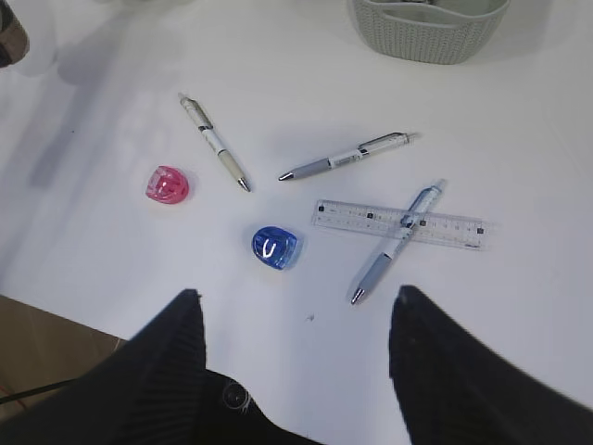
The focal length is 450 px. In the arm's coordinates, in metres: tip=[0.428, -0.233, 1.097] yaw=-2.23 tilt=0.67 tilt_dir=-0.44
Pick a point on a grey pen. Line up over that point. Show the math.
Grey pen: pixel (394, 245)
Spot straight below the gripper: (343, 306)
Offset right in the image ~ 0.050 m
Offset up in the image ~ 0.055 m
Image right, in the arm's axes = (cos(yaw), sin(yaw)) = (cos(-2.23), sin(-2.23)) = (-0.612, -0.790)
Image up, in the arm's axes = (-sin(yaw), cos(yaw)) = (0.790, -0.612)
Move = offset right * image right + offset up * image up = 0.050 * (-0.612, -0.790) + 0.055 * (0.790, -0.612) = (0.013, -0.073) m
New position = tip + move = (0.428, -0.233) + (0.013, -0.073) = (0.441, -0.306) m
Distance to move = sqrt(0.013**2 + (-0.073)**2) = 0.074 m
Already lined up (within 0.02 m)? 0.074 >= 0.02, so no
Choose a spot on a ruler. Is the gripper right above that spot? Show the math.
Ruler: pixel (439, 229)
Spot straight below the gripper: (343, 306)
Offset right in the image ~ 0.092 m
Offset up in the image ~ 0.070 m
Image right, in the arm's axes = (cos(yaw), sin(yaw)) = (cos(-2.23), sin(-2.23)) = (-0.612, -0.790)
Image up, in the arm's axes = (-sin(yaw), cos(yaw)) = (0.790, -0.612)
Move = offset right * image right + offset up * image up = 0.092 * (-0.612, -0.790) + 0.070 * (0.790, -0.612) = (-0.001, -0.116) m
New position = tip + move = (0.428, -0.233) + (-0.001, -0.116) = (0.427, -0.349) m
Distance to move = sqrt((-0.001)**2 + (-0.116)**2) = 0.116 m
Lined up (within 0.02 m)? 0.116 >= 0.02, so no
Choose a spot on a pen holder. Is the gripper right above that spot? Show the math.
Pen holder: pixel (431, 31)
Spot straight below the gripper: (343, 306)
Offset right in the image ~ 0.091 m
Offset up in the image ~ 0.249 m
Image right, in the arm's axes = (cos(yaw), sin(yaw)) = (cos(-2.23), sin(-2.23)) = (-0.612, -0.790)
Image up, in the arm's axes = (-sin(yaw), cos(yaw)) = (0.790, -0.612)
Move = offset right * image right + offset up * image up = 0.091 * (-0.612, -0.790) + 0.249 * (0.790, -0.612) = (0.141, -0.224) m
New position = tip + move = (0.428, -0.233) + (0.141, -0.224) = (0.569, -0.457) m
Distance to move = sqrt(0.141**2 + (-0.224)**2) = 0.265 m
Lined up (within 0.02 m)? 0.265 >= 0.02, so no
